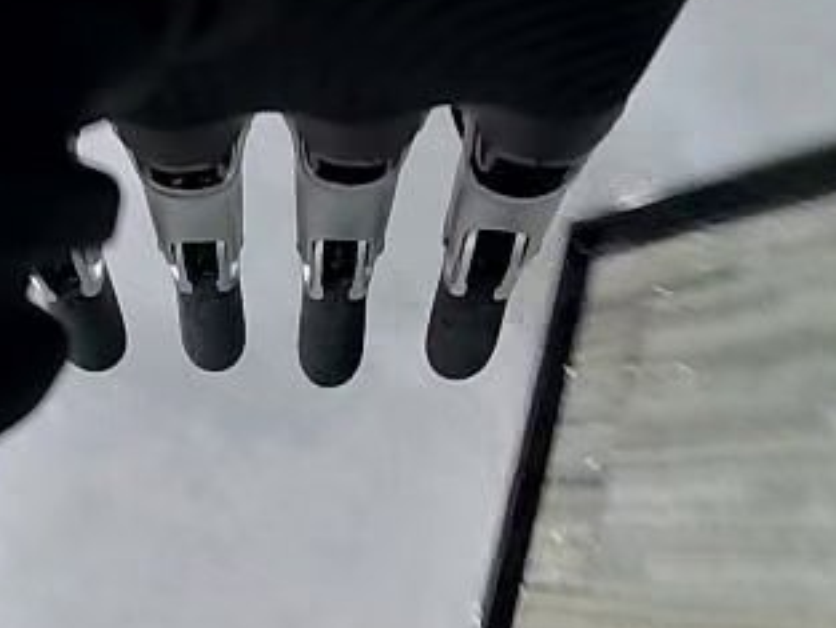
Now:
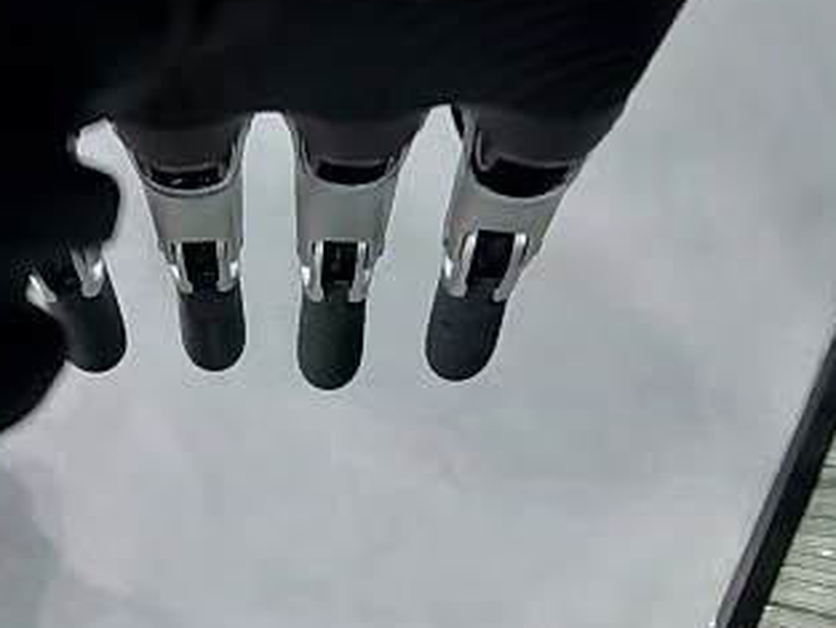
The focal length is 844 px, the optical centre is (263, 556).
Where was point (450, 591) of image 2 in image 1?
[242, 608]
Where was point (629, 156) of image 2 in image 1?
hidden
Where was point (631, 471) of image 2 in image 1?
[383, 491]
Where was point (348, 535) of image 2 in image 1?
[143, 570]
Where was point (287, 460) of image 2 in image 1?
[78, 513]
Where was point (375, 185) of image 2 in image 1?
on the gripper
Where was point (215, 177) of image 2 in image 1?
on the gripper
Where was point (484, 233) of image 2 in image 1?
on the gripper
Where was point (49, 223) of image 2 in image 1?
on the gripper
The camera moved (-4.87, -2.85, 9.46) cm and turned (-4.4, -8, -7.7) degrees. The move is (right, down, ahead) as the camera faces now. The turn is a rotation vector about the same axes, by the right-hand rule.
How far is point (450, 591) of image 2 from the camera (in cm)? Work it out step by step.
In image 1: (242, 608)
Lens distortion: small
With the camera's turn undone = (242, 608) rotated by (4.4, 8, 7.7) degrees = (357, 548)
Disparity in x = 357 − 450 = -93 px
Pixels from centre = 357 − 263 = 94 px
Depth = (focal length × move right − pixels from centre × move ahead) ÷ disparity = (844 × (-4.87) − 94 × 9.46) ÷ (-93) = (-4110.28 − 889.24) ÷ (-93) = -4999.52 ÷ (-93) = 53.8 cm
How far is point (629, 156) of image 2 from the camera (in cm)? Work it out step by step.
In image 1: hidden, so can't triangulate
Depth ≈ 54.1 cm
